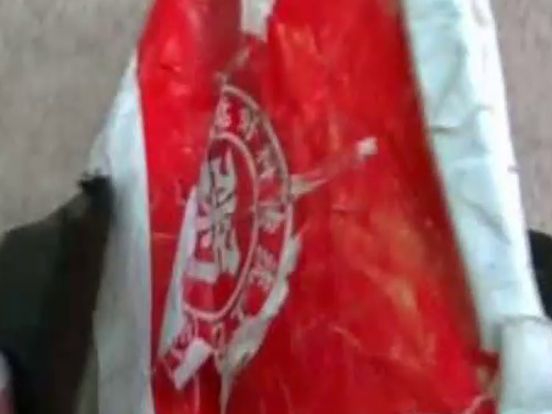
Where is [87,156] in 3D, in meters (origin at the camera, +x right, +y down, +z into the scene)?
(-0.044, -0.009, 0.133)

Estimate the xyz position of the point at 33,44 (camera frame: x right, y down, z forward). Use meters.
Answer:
(-0.059, -0.030, 0.139)

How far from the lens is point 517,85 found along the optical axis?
0.661ft

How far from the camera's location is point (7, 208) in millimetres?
121

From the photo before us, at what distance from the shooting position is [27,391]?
0.08 m

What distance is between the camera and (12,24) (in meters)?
0.14

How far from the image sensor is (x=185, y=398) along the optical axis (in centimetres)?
10.9

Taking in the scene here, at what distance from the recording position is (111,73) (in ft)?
0.47

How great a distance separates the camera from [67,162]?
13.0 cm

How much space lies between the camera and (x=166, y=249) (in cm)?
11.0

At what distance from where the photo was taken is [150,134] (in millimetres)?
113

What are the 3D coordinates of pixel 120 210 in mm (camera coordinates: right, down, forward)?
(-31, 1, 115)
